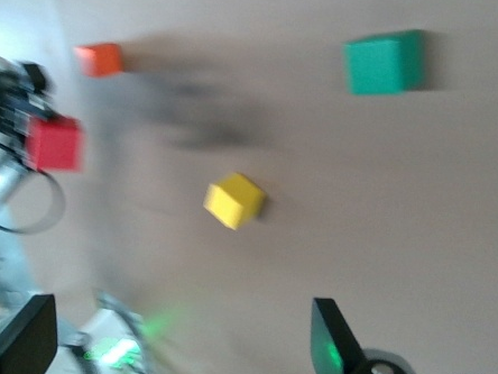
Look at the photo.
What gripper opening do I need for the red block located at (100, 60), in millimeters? Roughly 67mm
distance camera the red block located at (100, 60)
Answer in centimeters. Roughly 71.8cm
